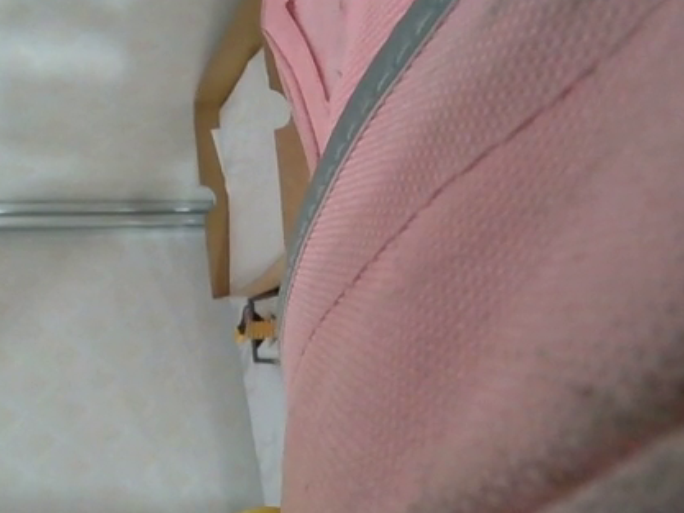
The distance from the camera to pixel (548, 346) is 2.4in.
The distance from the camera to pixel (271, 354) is 23.9in.
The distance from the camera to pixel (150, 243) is 33.4in.
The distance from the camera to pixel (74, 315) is 30.2in.
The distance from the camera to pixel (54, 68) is 22.4in.
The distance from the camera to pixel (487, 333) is 2.7in.
